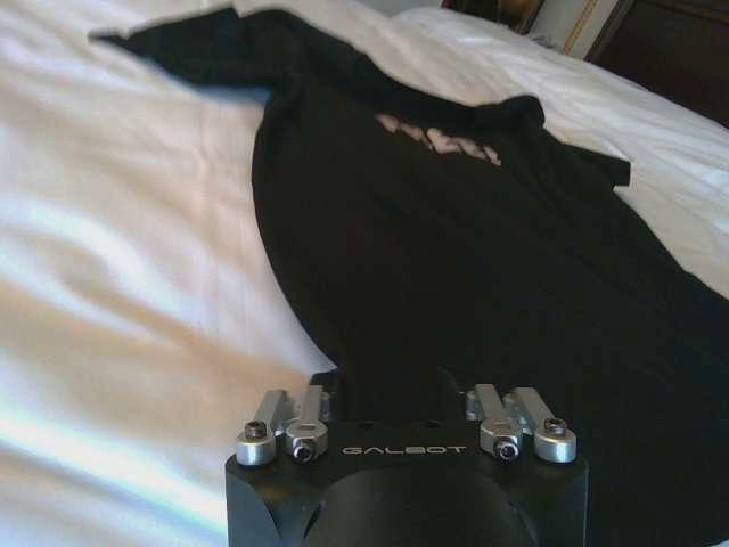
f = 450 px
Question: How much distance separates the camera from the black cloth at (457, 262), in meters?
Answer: approx. 0.321 m

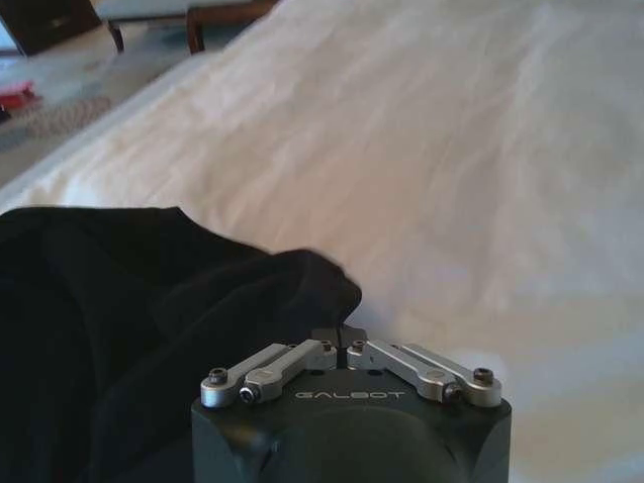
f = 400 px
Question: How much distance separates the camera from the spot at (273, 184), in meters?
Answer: approx. 0.488 m

